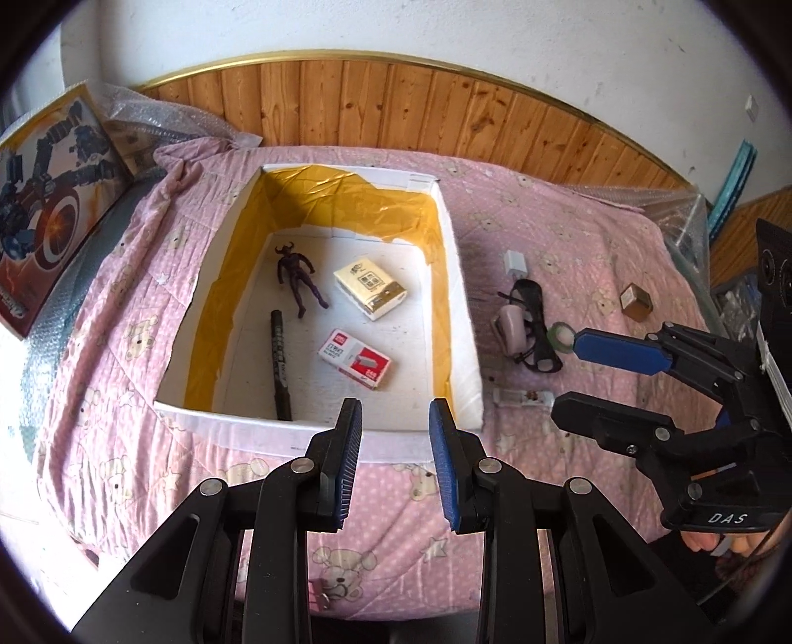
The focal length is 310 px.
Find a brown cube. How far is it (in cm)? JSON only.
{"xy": [636, 302], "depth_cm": 41.3}
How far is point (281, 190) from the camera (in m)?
0.349
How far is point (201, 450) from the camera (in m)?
0.248
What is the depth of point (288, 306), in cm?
35.1
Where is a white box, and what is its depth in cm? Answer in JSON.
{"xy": [248, 381], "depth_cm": 29.5}
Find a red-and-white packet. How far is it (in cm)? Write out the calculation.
Pixel: (345, 351)
Edge pixels: (325, 341), (384, 375)
Span in the image = sqrt((384 - 325)**2 + (375 - 341)**2) = 68 px
Actual span ~ 7.1 cm
Distance = focal length * actual span / span in the image = 310 * 7.1 / 68 = 32.4 cm
